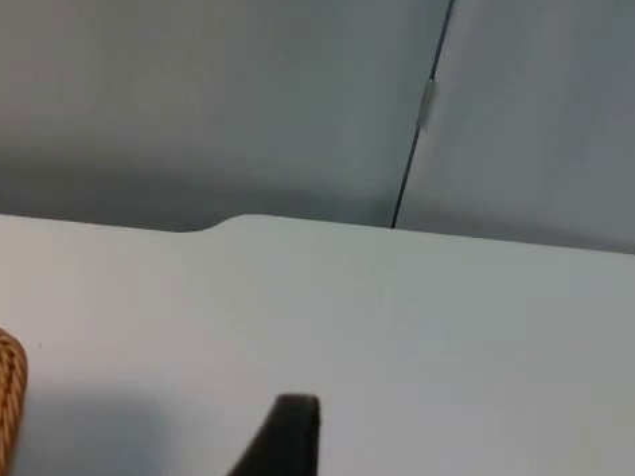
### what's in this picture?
A mostly empty white surface in front of grey panels, with a bit of brown woven rim at the left edge and a blurry dark shape at the bottom.

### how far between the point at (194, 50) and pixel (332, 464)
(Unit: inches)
12.5

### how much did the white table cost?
can't tell from a photo

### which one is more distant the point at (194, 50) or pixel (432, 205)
pixel (432, 205)

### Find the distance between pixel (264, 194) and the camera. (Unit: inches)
28.5

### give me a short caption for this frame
Mostly bare white surface by grey panels

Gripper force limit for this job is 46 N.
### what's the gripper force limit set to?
46 N

